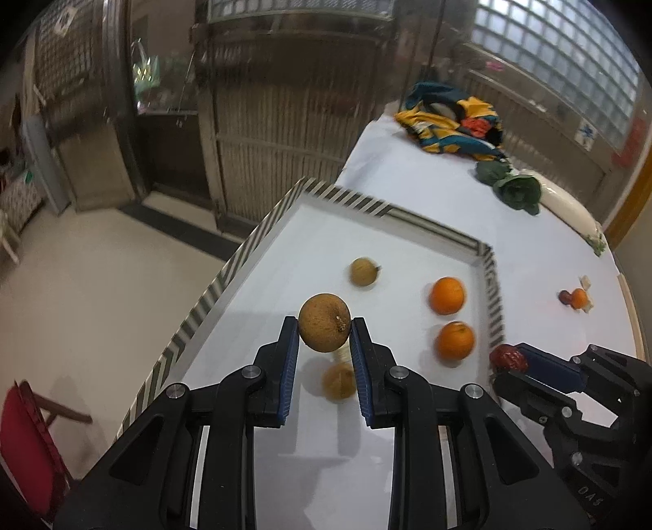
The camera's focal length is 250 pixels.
Where should a text box go to avoid covering the colourful cloth at (x=474, y=133), left or right? Format: JSON
=> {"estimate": "left"}
In which direction, right or left, would the colourful cloth at (x=474, y=133) travel across the frame if it were brought toward the middle? Format: JSON
=> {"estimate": "left"}
